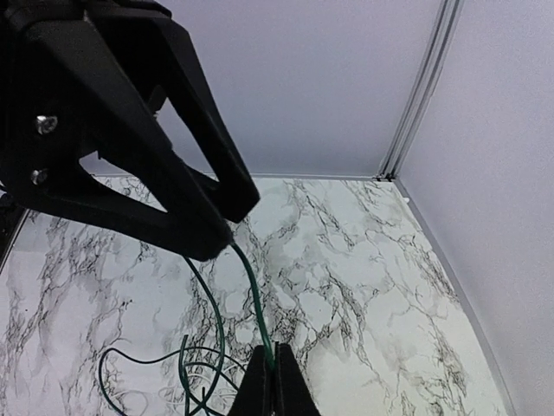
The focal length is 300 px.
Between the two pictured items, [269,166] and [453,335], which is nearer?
[453,335]

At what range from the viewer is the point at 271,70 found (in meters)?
0.47

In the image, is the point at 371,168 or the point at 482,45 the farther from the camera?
the point at 371,168

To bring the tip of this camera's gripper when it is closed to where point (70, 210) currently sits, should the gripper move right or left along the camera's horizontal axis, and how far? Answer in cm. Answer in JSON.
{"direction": "left", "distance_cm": 6.6}

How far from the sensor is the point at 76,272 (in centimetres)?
34.2

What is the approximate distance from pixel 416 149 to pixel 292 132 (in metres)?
0.27

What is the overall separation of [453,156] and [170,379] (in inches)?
21.63

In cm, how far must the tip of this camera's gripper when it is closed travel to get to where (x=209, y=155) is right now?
7.3

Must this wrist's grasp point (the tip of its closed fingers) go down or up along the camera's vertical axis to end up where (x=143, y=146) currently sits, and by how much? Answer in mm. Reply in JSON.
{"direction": "up", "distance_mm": 66}

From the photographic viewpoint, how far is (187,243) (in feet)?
0.28

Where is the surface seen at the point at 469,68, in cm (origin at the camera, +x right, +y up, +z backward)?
(34.5, 23.6, -39.8)

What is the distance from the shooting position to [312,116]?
0.55m

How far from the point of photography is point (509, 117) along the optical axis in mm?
329

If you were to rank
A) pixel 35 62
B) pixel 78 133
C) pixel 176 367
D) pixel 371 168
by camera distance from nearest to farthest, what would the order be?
1. pixel 35 62
2. pixel 78 133
3. pixel 176 367
4. pixel 371 168

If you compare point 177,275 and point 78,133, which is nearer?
point 78,133

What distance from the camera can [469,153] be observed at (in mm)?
420

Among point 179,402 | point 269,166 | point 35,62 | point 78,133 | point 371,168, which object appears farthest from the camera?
point 371,168

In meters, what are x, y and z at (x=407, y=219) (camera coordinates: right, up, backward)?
(0.255, -0.026, -0.514)

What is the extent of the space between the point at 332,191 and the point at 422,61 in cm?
31.8

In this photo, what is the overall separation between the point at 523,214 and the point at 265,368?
430mm

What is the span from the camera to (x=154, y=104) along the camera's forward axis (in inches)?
4.40

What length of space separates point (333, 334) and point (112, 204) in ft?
1.07

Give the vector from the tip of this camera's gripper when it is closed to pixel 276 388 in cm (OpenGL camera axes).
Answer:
(0.1, 0.2, 2.3)

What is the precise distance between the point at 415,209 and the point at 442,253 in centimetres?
12.0

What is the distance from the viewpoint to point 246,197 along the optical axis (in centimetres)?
10.5

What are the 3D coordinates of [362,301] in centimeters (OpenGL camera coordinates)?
(12.6, -13.0, -37.9)

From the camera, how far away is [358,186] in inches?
22.36
